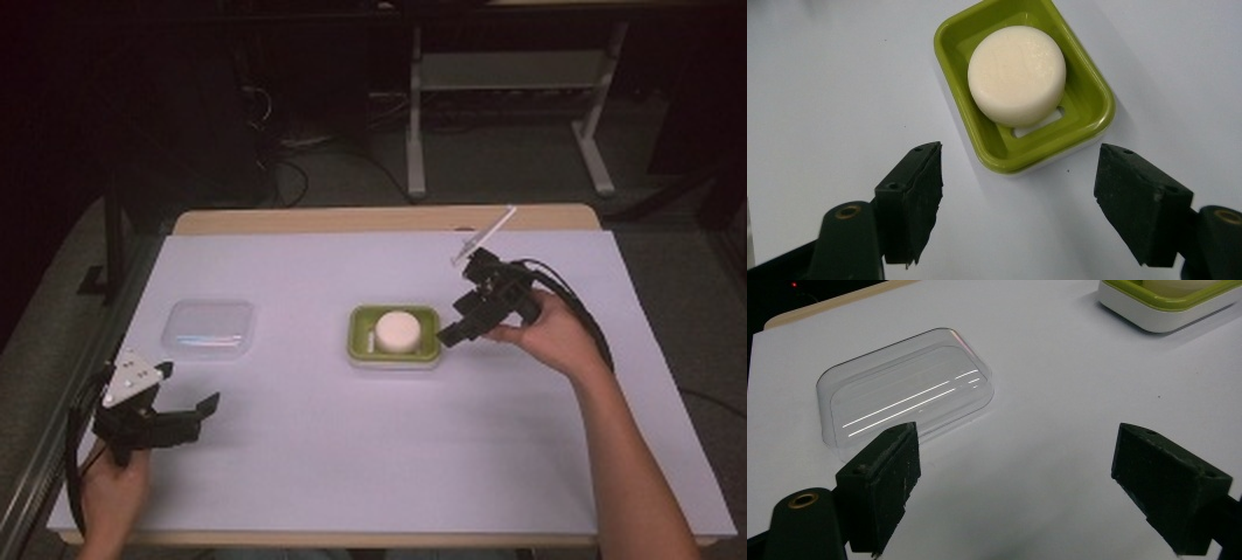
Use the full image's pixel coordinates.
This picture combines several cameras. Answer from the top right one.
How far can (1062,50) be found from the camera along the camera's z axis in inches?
7.08

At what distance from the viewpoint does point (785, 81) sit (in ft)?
0.851

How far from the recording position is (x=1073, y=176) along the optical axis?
18.2cm

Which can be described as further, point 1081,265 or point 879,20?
point 879,20

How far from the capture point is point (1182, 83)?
182 millimetres

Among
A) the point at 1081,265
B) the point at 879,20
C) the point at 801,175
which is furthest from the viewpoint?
the point at 879,20

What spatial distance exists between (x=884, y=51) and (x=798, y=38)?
11.1 centimetres

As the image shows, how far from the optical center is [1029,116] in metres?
0.158

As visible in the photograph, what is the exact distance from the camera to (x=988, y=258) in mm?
180

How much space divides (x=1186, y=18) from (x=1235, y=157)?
109 mm

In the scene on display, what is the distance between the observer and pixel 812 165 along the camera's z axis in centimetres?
22.6

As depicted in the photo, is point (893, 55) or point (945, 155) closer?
point (945, 155)

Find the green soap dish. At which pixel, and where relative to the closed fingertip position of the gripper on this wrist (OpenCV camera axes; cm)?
(1092,88), offset (5.4, -4.0, 5.2)

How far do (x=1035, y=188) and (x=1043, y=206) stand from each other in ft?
0.046

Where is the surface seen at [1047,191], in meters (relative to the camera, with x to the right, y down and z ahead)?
(0.039, 0.038, 0.183)

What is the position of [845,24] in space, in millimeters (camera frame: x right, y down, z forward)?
(-155, -121, 264)

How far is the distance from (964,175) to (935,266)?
0.229 ft

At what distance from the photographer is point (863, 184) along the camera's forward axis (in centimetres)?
21.1
